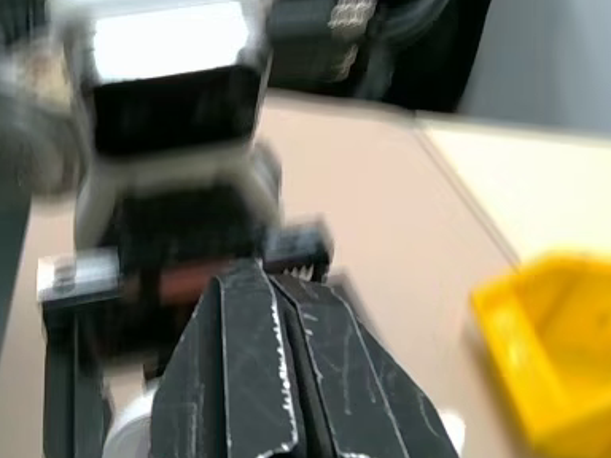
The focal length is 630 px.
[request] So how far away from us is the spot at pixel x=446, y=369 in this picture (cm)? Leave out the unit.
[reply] 42.0
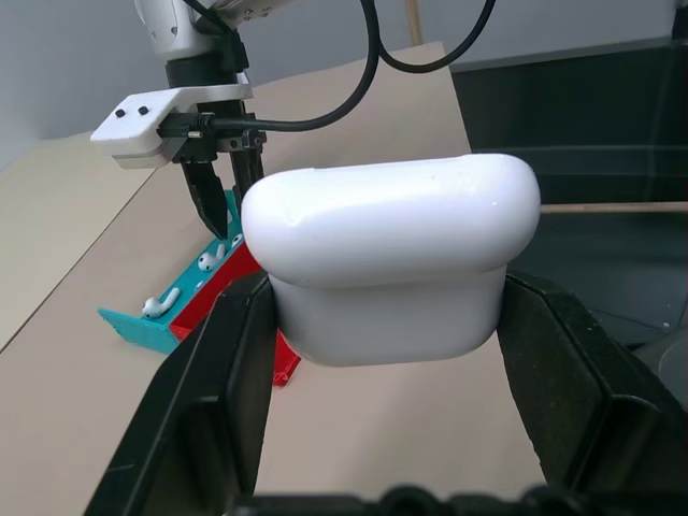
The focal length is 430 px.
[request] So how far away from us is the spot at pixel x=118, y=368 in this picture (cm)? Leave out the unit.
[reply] 27.6
